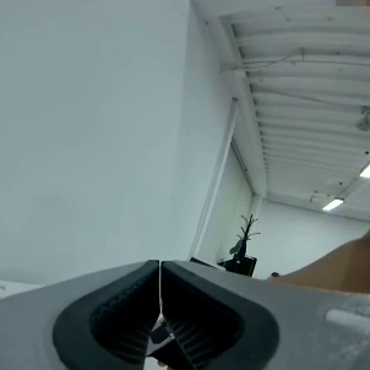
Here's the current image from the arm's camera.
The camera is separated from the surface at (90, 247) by 67.3 cm.
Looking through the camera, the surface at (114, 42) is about 56.1 cm away.
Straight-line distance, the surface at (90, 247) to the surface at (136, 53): 85.2 cm.
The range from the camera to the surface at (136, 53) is 66.9 cm.
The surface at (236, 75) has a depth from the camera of 148.9 cm.
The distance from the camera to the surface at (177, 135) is 107.7 cm.
